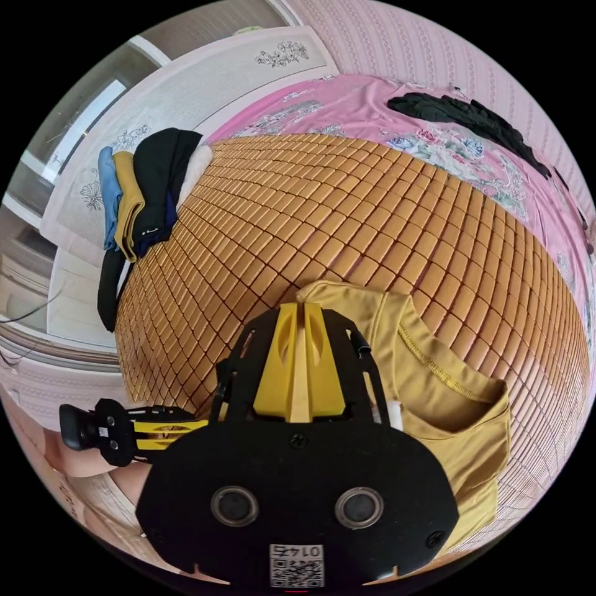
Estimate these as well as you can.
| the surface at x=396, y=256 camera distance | 18.3 centimeters. |
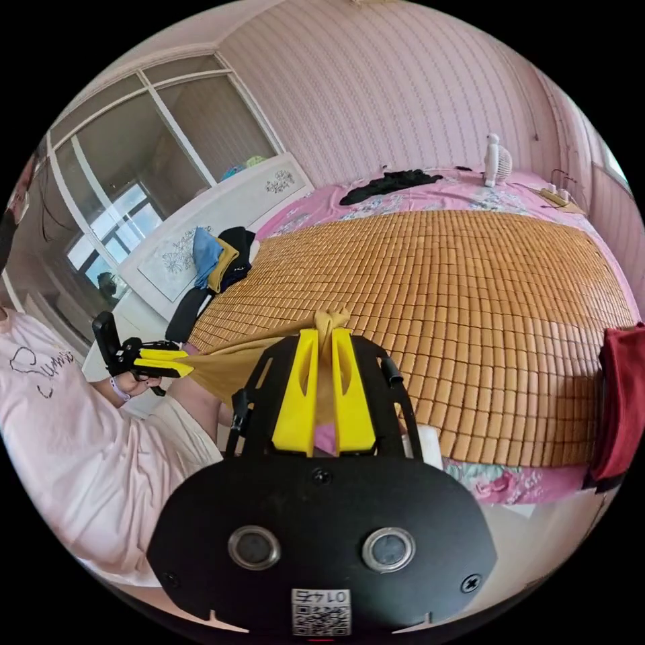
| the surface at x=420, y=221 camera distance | 63.5 centimeters. |
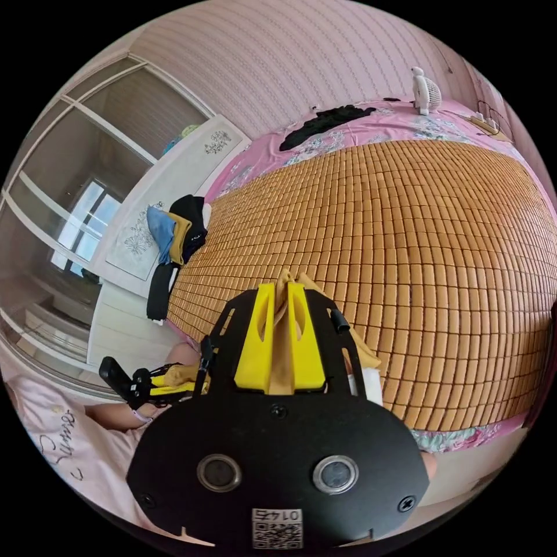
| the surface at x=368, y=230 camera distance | 34.5 centimeters. |
